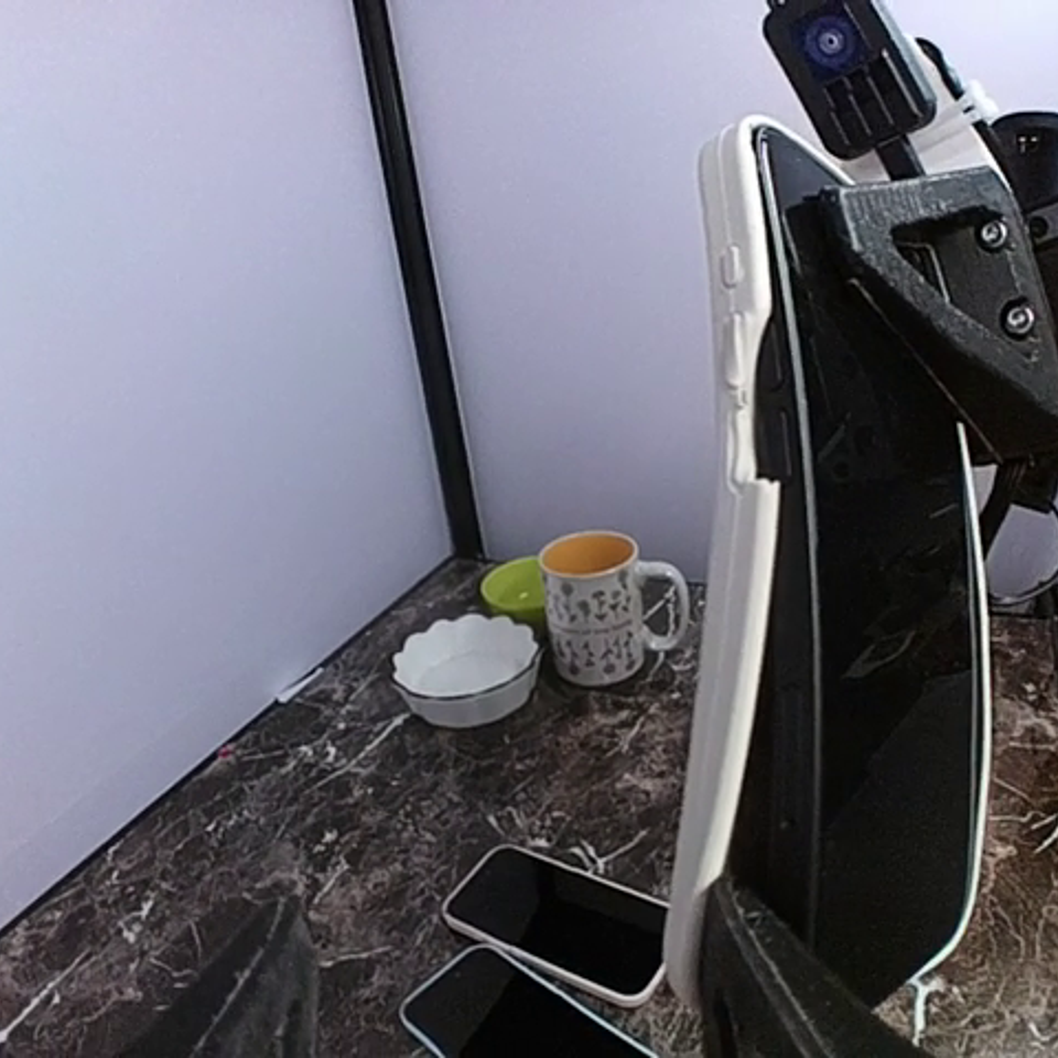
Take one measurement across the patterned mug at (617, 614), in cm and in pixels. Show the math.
Actual size ≈ 13.4 cm
Endpoints: (608, 531), (625, 678)
Size in pixels = sqrt((625 - 608)^2 + (678 - 531)^2) = 148 px
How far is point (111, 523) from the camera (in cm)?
59.5
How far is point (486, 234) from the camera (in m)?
0.849
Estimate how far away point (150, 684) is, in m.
0.634
